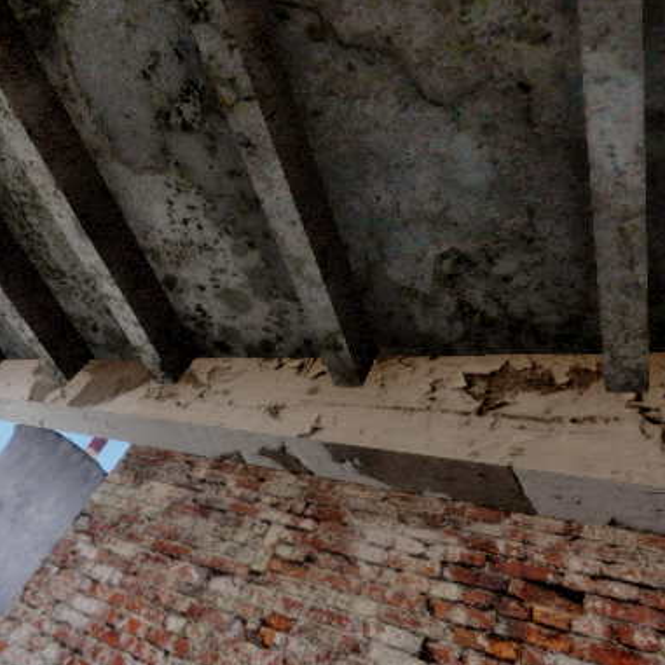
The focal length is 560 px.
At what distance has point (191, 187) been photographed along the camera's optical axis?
2.83m

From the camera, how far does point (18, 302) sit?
3542 millimetres

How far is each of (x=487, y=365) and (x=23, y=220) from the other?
293 cm

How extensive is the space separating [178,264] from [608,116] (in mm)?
2288

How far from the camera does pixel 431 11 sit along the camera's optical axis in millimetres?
2009

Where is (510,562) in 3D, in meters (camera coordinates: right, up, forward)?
(0.84, -1.10, 2.92)

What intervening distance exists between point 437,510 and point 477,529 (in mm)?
235

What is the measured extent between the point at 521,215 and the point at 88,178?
2.19 m

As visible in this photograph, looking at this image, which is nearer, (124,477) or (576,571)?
(576,571)

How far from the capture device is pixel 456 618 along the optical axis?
9.15 ft

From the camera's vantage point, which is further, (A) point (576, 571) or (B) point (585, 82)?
(A) point (576, 571)

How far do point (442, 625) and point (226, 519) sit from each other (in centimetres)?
144

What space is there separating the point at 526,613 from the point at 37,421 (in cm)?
342

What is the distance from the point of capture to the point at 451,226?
2.58m

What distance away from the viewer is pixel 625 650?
2.53 metres

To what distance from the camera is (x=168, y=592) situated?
10.8 ft

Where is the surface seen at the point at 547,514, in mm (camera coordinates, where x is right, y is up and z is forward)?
(888, -753, 2542)

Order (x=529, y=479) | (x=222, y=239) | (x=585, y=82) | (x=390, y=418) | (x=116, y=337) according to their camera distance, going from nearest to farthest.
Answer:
(x=585, y=82)
(x=529, y=479)
(x=390, y=418)
(x=222, y=239)
(x=116, y=337)

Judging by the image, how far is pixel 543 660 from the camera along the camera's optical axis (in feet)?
8.45

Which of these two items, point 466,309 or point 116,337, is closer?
point 466,309

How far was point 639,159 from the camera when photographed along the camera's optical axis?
190 centimetres

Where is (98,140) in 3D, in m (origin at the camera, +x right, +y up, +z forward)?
(-1.25, 1.03, 2.79)

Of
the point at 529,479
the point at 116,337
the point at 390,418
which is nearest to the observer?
the point at 529,479
